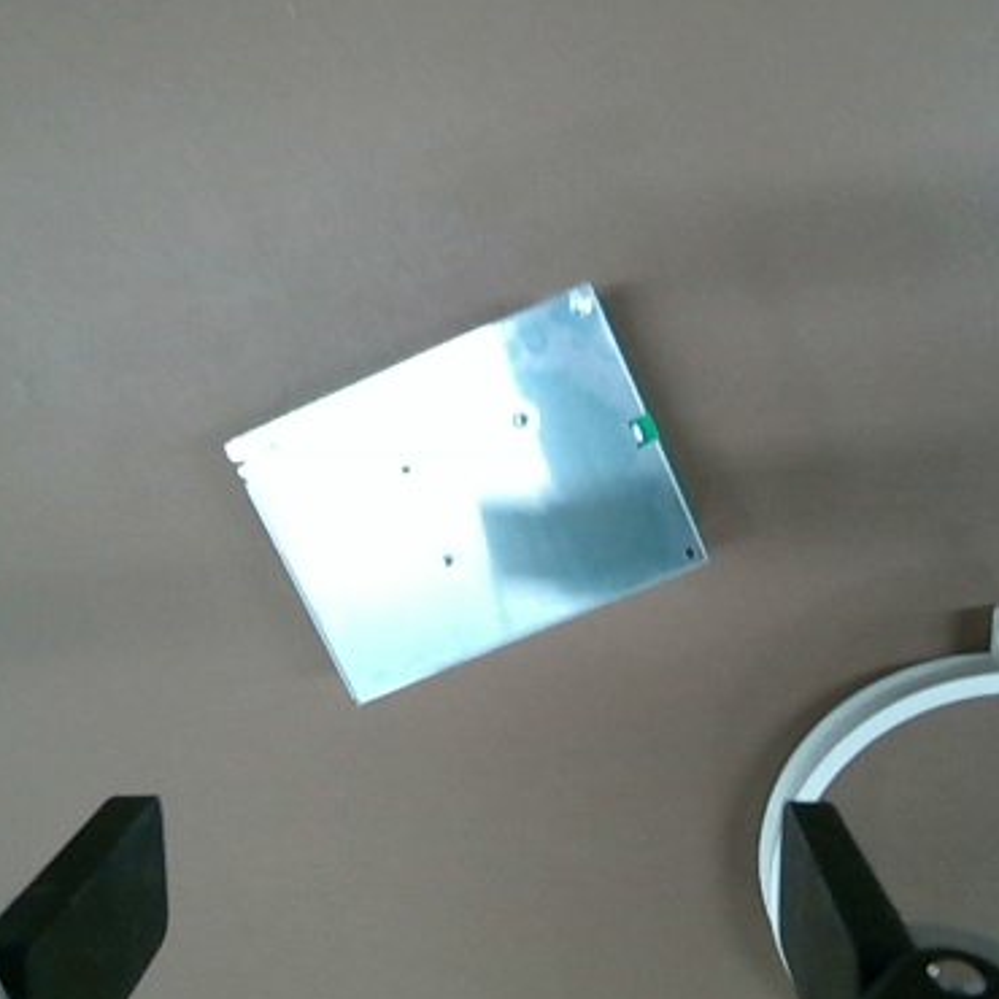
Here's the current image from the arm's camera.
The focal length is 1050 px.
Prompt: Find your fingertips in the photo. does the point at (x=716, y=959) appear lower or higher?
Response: Lower

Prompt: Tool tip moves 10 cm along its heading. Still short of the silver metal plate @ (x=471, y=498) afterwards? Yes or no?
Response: Yes

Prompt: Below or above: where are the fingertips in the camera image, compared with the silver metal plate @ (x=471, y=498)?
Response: Below

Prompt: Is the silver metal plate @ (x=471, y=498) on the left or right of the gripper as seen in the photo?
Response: Left

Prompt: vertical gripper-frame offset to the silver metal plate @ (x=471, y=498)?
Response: 3.5 cm up

